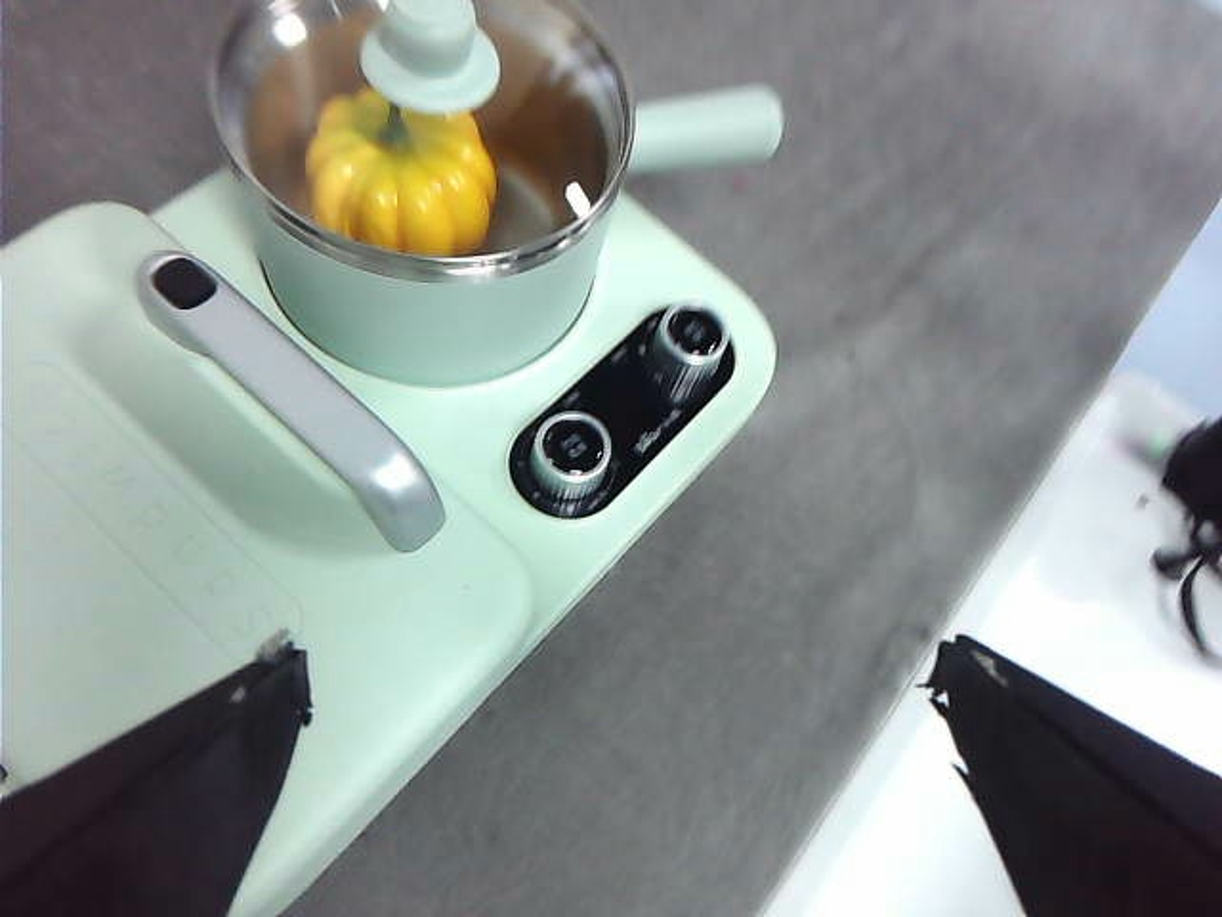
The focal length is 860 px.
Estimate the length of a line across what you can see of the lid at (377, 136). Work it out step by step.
True size ≈ 15.0 cm
Edge pixels: (222, 136), (631, 136)
Apparent size = 631 - 222 = 409 px
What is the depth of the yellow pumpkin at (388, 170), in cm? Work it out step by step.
True size ≈ 7.9 cm
Edge pixels: (307, 150), (492, 197)
Apparent size = √((492 - 307)² + (197 - 150)²) = 191 px
Distance from the camera = focal length · true size / apparent size = 860 · 7.9 / 191 = 35.6 cm
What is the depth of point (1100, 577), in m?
0.47
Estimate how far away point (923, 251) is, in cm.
55.0
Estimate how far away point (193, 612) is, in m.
0.30
